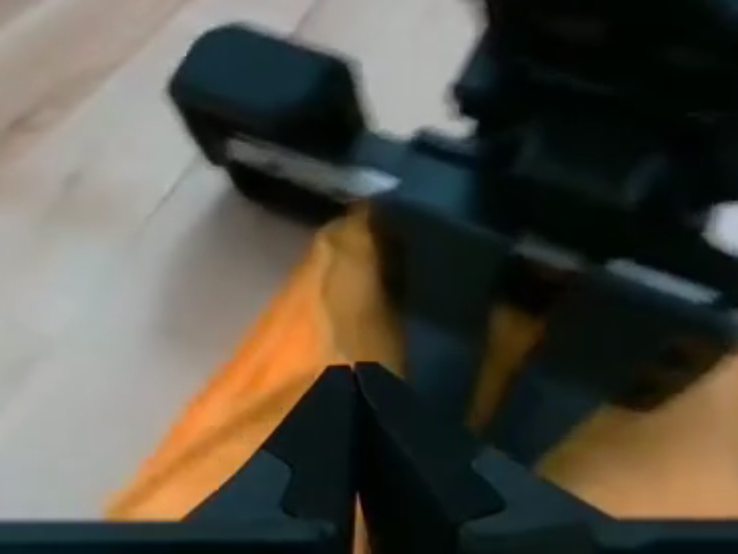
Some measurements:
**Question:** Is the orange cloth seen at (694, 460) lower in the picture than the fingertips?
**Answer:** yes

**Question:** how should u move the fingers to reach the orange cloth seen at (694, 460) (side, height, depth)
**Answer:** right 8.8 cm, down 3.9 cm and forward 3.5 cm

